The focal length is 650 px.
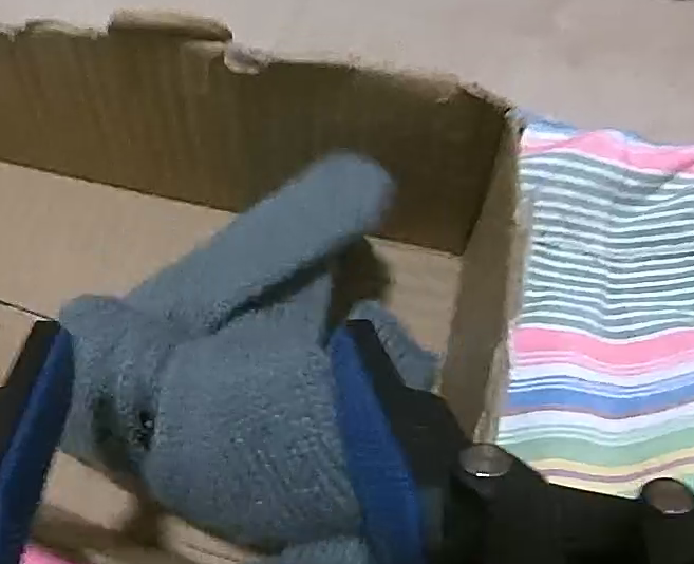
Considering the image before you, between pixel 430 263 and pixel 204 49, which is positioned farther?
pixel 430 263

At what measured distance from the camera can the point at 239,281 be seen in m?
0.153

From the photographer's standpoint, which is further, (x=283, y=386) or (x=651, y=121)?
(x=651, y=121)

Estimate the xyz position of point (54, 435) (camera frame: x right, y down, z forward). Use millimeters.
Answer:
(-45, 26, 96)

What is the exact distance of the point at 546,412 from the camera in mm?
181

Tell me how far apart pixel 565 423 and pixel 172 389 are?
4.36 inches

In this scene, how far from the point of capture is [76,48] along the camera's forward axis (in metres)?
0.166

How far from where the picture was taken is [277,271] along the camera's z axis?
0.506 ft

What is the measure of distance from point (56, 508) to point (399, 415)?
0.394 feet

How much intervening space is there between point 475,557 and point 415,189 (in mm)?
125

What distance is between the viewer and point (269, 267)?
15.5cm

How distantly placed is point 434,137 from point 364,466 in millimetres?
94

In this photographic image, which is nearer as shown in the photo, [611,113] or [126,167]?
[126,167]

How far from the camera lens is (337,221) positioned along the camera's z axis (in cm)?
16.1

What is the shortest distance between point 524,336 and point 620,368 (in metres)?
0.036

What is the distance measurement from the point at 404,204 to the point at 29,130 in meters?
0.129

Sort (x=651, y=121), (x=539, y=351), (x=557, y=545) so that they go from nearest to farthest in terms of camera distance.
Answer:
(x=557, y=545) → (x=539, y=351) → (x=651, y=121)

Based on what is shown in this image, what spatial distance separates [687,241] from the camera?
21.9cm

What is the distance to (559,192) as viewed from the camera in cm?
22.2

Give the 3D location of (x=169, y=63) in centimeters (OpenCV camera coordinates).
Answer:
(-4.7, -5.9, 16.4)

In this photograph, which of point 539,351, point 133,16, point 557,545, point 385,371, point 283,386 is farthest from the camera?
point 539,351

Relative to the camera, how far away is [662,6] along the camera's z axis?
316 millimetres

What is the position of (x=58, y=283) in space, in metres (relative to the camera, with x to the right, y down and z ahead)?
(-0.094, 0.002, 0.200)
